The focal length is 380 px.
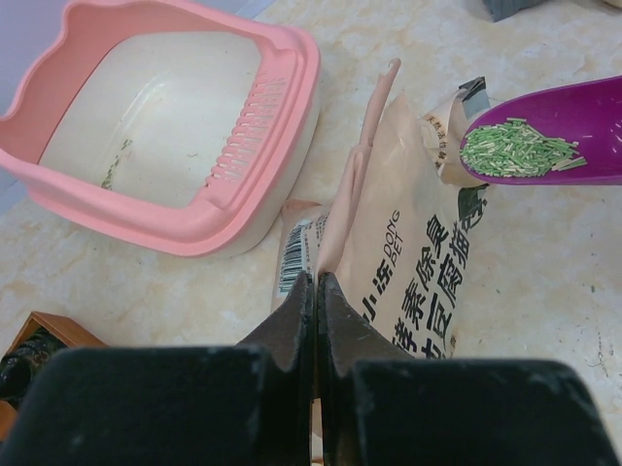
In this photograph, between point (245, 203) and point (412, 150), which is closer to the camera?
point (412, 150)

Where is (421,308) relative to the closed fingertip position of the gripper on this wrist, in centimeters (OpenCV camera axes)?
(5.9, 2.3, 6.6)

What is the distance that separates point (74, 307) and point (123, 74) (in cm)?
33.4

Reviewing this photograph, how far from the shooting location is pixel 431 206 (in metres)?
0.23

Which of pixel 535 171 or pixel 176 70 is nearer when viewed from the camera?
pixel 535 171

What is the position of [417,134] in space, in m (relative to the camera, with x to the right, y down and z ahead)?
(0.057, -0.055, 0.211)

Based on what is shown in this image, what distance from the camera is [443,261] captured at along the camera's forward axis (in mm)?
242

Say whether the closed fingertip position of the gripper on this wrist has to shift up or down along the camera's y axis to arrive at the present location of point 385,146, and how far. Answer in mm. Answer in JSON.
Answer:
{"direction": "up", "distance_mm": 63}

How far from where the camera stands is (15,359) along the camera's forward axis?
389 mm

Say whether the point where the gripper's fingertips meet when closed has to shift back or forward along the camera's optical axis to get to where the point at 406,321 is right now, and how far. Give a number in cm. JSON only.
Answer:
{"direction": "forward", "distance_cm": 5.1}

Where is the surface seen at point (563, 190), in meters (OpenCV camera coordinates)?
(0.221, -0.038, 0.336)

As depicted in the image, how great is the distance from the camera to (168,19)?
0.46 meters

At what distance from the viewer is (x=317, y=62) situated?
1.259ft

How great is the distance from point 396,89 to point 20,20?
463 millimetres

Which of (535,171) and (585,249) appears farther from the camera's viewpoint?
(585,249)

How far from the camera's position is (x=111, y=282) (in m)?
0.48

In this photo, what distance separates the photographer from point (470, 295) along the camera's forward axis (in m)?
0.33

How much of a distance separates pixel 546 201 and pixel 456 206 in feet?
0.44

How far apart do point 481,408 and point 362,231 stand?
13.8cm

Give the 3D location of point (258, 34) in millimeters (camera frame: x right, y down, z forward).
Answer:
(-61, -210, 397)

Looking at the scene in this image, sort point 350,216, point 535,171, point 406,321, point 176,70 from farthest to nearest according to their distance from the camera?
point 176,70
point 535,171
point 406,321
point 350,216

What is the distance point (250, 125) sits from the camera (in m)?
0.37

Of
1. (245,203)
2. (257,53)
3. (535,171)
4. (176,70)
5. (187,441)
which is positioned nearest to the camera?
(187,441)

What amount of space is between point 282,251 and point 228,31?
0.834 feet

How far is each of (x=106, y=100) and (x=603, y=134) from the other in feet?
1.93

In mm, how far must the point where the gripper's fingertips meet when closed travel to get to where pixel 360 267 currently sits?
24

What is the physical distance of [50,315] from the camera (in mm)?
451
